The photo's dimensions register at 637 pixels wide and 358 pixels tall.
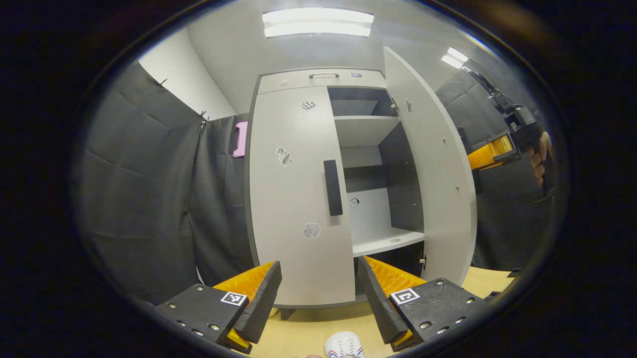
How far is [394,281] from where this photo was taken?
86 millimetres

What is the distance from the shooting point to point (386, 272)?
0.334 ft

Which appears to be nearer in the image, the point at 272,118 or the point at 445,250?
the point at 445,250

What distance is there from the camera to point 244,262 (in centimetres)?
90.0

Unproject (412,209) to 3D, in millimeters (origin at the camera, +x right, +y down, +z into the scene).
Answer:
(337, 111, 489)

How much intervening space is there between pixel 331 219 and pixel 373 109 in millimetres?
589

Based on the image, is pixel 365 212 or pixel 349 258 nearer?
pixel 349 258

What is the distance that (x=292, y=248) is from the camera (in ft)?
1.278

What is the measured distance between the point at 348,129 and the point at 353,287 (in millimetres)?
620

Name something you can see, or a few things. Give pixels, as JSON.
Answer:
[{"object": "black cloth wall", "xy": [150, 198]}, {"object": "wooden floor", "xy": [309, 332]}]

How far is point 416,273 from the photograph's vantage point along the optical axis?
16.07 inches

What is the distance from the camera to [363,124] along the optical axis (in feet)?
1.731

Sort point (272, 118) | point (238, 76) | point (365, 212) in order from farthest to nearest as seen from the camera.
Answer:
point (238, 76) → point (365, 212) → point (272, 118)

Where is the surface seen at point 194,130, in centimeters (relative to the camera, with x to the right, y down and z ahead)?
(-98.6, -46.8, 92.4)

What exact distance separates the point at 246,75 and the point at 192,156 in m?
1.696

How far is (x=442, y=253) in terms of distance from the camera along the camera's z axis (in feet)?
1.022

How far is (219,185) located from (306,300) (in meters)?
0.959

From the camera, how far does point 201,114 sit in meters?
1.006
